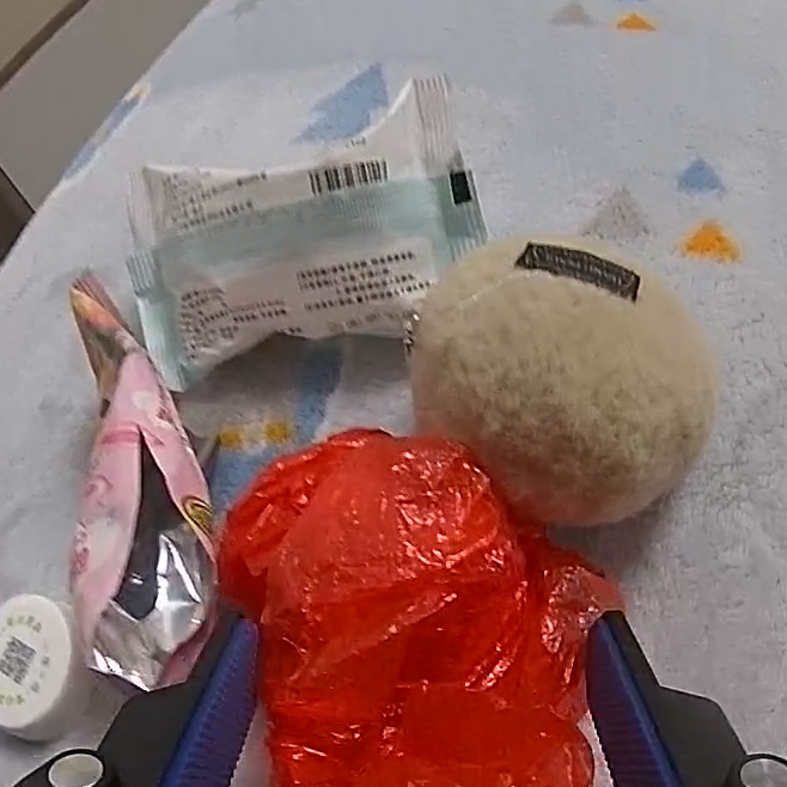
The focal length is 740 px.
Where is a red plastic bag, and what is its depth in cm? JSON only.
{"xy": [420, 659], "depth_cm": 10.9}
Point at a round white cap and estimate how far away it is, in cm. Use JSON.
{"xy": [29, 675], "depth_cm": 16.6}
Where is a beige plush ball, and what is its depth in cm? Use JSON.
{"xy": [553, 357], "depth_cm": 12.4}
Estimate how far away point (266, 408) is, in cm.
20.3
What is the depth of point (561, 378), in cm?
12.2
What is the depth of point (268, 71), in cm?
29.5
